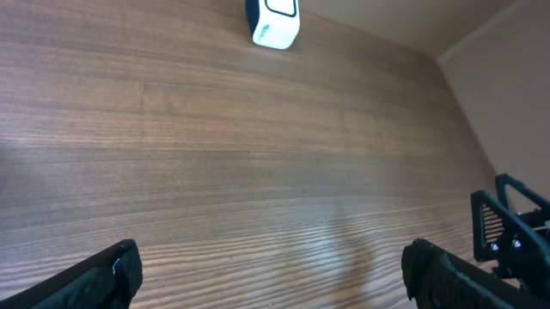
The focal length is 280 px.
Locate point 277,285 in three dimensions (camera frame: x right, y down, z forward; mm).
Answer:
(1, 167, 357)

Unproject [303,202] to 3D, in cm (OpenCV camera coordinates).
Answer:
(4.3, 7.3, 43.4)

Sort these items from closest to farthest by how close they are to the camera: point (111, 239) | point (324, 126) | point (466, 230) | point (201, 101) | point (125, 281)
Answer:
point (125, 281), point (111, 239), point (201, 101), point (324, 126), point (466, 230)

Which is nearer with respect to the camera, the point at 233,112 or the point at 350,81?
the point at 233,112

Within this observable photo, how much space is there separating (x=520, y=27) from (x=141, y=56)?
38.39 inches

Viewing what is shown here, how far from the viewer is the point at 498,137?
32.27 inches

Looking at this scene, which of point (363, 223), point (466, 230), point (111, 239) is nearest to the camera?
point (111, 239)

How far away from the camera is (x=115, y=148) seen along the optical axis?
33.4 cm

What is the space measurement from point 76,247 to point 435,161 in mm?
710

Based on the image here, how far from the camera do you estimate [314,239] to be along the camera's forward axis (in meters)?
0.41

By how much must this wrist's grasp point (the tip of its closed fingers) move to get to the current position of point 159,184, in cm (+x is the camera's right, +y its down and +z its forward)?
(-14.2, 0.3, 24.6)

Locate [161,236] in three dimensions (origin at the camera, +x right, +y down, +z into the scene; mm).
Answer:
(-131, 93, 318)

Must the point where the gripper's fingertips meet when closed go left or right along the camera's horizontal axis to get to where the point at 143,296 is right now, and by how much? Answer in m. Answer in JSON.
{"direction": "left", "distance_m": 0.136}

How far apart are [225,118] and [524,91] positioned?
849 millimetres

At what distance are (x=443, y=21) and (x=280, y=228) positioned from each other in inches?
32.13

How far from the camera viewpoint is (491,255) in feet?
1.01

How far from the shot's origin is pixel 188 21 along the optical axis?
1.568 feet

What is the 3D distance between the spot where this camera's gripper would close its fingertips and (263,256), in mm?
288

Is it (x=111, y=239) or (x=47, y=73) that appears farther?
(x=47, y=73)

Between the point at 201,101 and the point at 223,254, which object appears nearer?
the point at 223,254

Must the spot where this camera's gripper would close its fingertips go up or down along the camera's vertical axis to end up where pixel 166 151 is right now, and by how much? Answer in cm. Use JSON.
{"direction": "up", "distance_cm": 3.9}

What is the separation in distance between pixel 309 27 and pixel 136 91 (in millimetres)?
440

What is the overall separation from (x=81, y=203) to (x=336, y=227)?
1.126ft

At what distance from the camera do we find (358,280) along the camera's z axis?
0.42 m

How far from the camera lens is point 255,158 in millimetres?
425

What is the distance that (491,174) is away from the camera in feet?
2.61

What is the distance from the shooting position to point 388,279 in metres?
0.45
